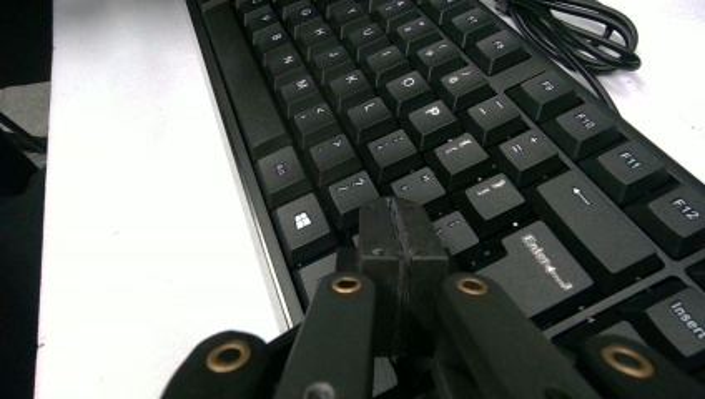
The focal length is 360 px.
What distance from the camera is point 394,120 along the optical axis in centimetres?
13.6

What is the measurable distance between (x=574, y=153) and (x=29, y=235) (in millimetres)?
301

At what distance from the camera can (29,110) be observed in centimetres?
127.5

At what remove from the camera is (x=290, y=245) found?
0.12 meters

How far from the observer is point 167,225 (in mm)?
150

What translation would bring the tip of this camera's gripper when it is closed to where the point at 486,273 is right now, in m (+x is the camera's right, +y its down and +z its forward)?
(0.029, 0.014, -0.012)

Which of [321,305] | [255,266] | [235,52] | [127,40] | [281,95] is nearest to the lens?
[321,305]

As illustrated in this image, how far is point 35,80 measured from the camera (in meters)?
1.14

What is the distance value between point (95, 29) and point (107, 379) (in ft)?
0.74

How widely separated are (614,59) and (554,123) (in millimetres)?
60

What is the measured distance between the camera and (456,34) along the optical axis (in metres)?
0.15

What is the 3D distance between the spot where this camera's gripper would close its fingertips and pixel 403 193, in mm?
13

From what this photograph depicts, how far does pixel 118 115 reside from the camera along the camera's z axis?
0.19 metres

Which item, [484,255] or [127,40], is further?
[127,40]

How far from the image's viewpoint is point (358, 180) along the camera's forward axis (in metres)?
0.12

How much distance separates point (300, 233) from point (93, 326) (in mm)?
87

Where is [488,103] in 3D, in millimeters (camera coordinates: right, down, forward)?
(49, -34, 129)

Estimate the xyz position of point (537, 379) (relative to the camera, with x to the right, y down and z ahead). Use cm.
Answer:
(2.4, 2.3, 4.6)

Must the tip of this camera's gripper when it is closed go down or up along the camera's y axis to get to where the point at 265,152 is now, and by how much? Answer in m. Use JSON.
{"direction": "up", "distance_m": 0.025}

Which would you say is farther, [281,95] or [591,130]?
[281,95]

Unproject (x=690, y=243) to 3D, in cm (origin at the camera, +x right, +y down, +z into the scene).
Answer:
(9.0, 1.2, 9.6)

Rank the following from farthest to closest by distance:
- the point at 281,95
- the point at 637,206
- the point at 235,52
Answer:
the point at 235,52 → the point at 281,95 → the point at 637,206

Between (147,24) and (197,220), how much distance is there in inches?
6.37

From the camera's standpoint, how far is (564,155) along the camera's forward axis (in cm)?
11.8

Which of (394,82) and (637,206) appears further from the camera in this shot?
(394,82)

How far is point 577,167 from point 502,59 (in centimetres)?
5.2

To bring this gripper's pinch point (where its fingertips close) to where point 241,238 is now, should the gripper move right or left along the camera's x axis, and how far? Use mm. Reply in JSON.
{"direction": "left", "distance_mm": 52}
